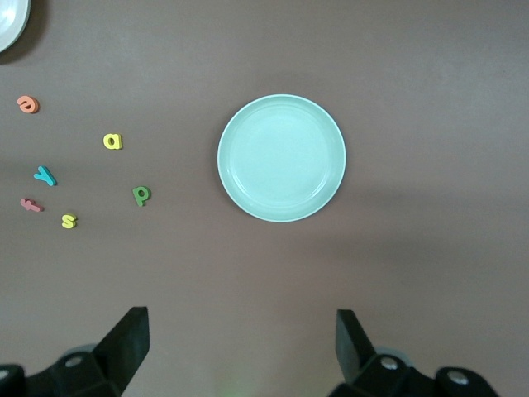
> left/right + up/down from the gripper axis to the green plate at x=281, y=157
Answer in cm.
3.8 centimetres to the right and 8.6 centimetres up
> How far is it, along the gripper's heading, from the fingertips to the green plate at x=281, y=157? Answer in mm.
363 millimetres
